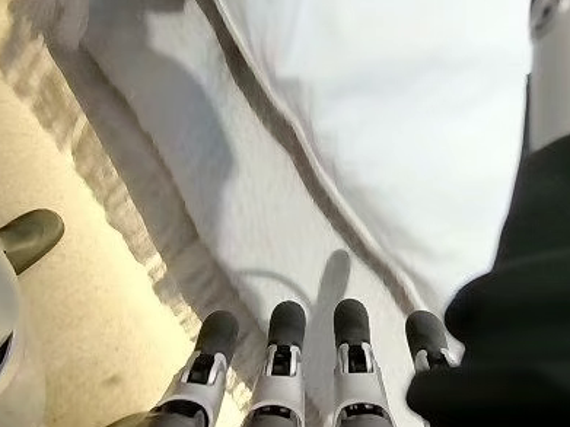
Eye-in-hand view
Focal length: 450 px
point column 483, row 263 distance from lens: 280 millimeters
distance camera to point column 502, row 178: 280 millimeters
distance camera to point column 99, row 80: 322 millimeters
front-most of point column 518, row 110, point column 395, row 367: point column 518, row 110
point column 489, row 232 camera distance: 280 millimeters
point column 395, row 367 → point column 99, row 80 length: 297 millimeters
